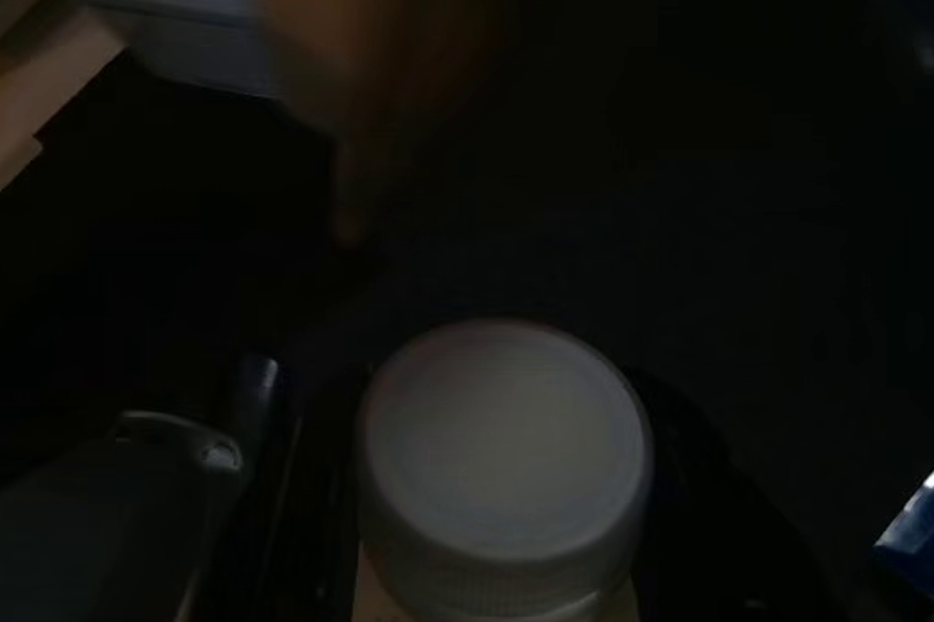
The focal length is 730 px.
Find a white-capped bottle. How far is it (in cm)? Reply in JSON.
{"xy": [501, 467], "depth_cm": 7.6}
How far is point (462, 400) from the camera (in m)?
0.081
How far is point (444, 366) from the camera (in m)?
0.084
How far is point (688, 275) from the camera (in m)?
0.588
